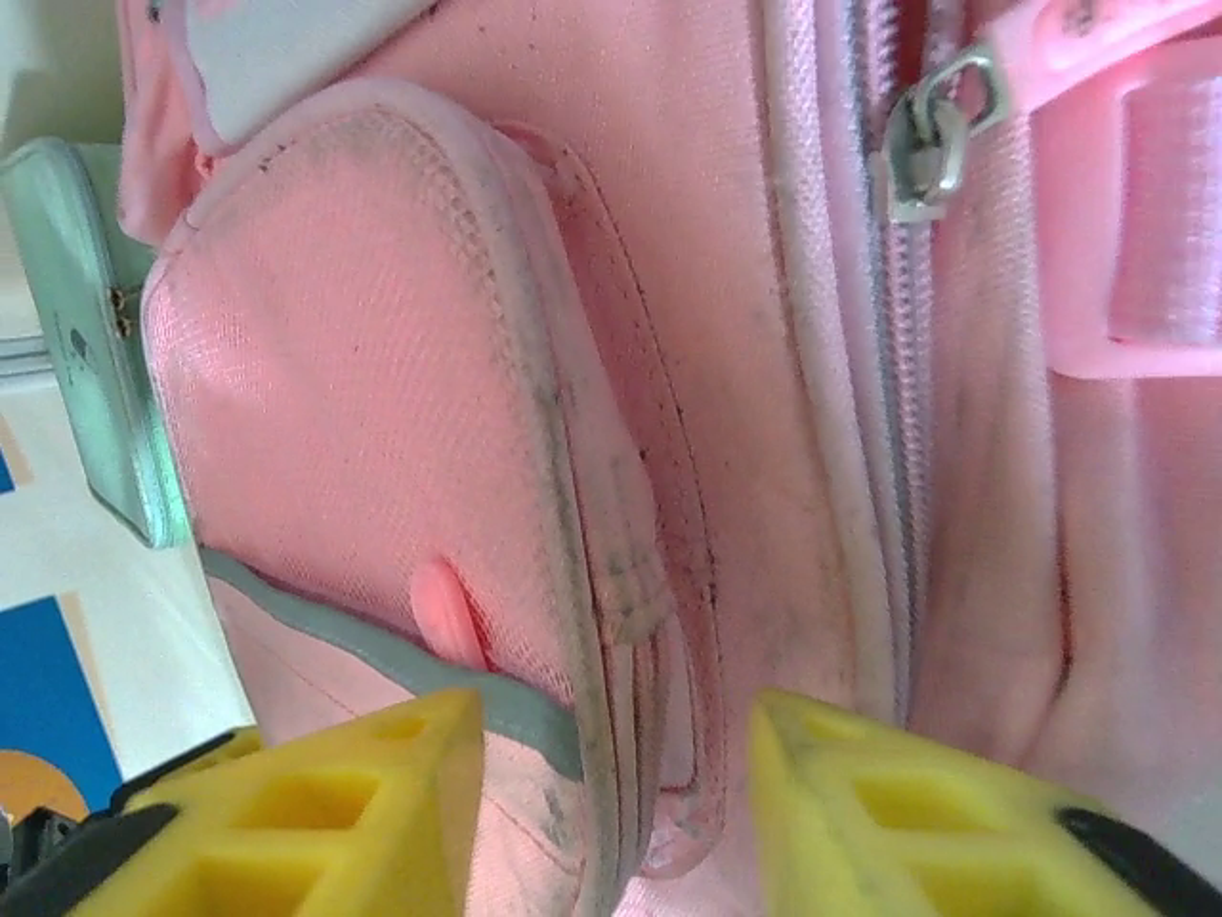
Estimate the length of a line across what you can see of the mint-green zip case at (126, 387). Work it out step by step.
Real size ≈ 24.4 cm
Edges: (51, 140), (175, 545)
Size in the image = √((175 - 51)² + (545 - 140)²) = 424 px
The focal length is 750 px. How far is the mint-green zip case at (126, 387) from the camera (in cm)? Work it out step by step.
Distance from the camera = focal length × real size / size in the image = 750 × 24.4 / 424 = 43.2 cm
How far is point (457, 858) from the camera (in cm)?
8.1
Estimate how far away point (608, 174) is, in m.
0.104
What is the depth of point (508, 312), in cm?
9.2
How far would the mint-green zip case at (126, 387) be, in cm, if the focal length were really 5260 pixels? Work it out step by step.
Distance from the camera = focal length × real size / size in the image = 5260 × 24.4 / 424 = 302.7 cm
